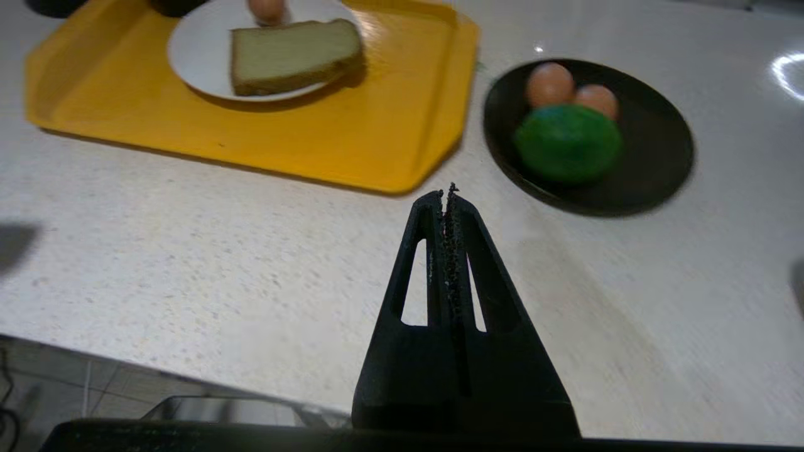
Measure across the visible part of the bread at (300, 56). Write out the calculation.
Actual span ≈ 12.9 cm
Edges: (231, 64), (363, 50)
Span in pixels = sqrt((363 - 231)^2 + (64 - 50)^2) = 133 px
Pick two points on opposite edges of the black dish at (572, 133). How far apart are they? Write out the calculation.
Actual span ≈ 19.7 cm
Edges: (484, 104), (689, 173)
Span in pixels = sqrt((689 - 484)^2 + (173 - 104)^2) = 216 px
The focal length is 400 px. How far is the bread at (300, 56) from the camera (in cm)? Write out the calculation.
Depth = focal length * actual span / span in pixels = 400 * 12.9 / 133 = 38.8 cm
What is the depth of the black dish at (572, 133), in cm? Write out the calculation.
Depth = focal length * actual span / span in pixels = 400 * 19.7 / 216 = 36.5 cm
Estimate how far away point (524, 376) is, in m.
0.073
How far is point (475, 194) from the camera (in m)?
0.357
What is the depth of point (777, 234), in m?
0.349
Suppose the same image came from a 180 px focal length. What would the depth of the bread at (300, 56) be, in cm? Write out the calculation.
Depth = focal length * actual span / span in pixels = 180 * 12.9 / 133 = 17.5 cm
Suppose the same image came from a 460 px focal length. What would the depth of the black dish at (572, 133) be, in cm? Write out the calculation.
Depth = focal length * actual span / span in pixels = 460 * 19.7 / 216 = 42.0 cm
